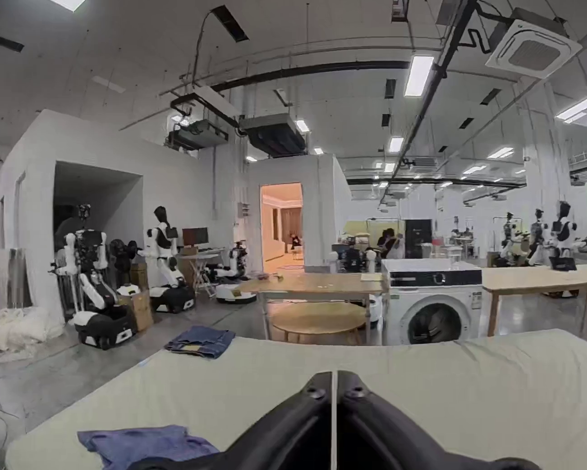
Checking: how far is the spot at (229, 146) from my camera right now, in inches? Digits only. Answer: 246.2
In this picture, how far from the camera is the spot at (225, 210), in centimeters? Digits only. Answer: 625.5
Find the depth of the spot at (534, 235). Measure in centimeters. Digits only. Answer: 365.3
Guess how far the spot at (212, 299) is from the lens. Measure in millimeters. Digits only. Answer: 4180
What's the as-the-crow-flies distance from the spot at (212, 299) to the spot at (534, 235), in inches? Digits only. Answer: 251.4
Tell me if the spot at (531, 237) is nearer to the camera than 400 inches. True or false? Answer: True
